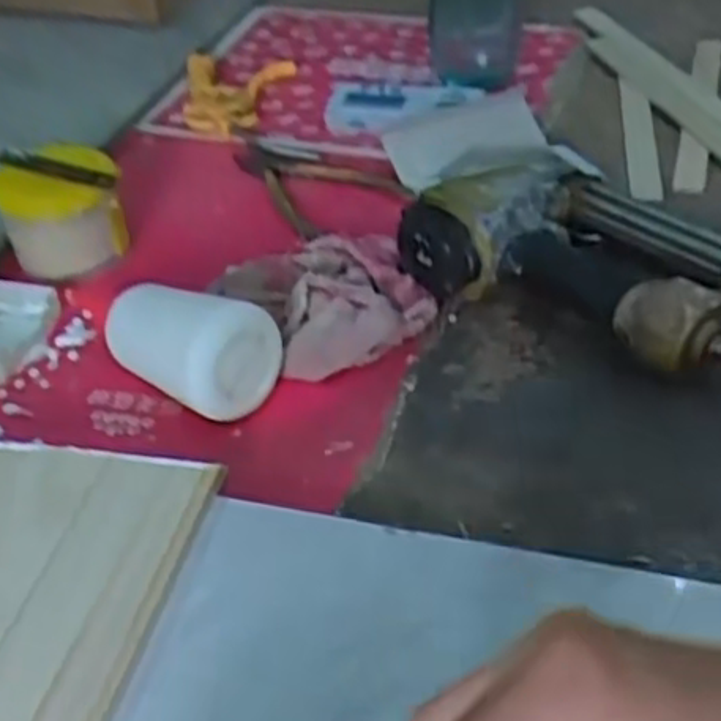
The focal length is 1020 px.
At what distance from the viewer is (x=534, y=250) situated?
24.11 inches

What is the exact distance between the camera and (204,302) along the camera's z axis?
0.564 m

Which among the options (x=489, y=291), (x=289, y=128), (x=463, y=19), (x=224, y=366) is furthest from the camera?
(x=463, y=19)

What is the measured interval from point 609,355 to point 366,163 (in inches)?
11.99

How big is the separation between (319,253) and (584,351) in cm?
18.0

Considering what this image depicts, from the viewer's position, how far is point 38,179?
67.2cm

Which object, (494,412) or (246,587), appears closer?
(246,587)

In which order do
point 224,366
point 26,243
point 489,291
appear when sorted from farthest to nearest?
point 26,243 > point 489,291 > point 224,366

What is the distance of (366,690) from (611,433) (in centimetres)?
19.8

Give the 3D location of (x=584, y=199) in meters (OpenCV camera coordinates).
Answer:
(0.147, -0.105, 0.674)

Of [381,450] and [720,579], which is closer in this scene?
[720,579]

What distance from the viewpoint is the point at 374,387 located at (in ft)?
1.934

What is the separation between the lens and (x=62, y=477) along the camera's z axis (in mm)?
506

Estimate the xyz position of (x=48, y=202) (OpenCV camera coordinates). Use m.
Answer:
(-0.197, -0.099, 0.667)

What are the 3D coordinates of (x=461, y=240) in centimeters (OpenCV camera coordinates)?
(5.9, -6.9, 60.1)

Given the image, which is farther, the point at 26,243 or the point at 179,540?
the point at 26,243

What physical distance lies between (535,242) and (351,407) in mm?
152

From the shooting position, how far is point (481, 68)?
931mm

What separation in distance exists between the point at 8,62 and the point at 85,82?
78mm

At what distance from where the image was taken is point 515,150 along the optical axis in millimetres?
772

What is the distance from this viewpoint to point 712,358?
541 millimetres

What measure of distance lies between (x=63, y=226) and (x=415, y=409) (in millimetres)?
266

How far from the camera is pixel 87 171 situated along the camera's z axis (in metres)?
0.685
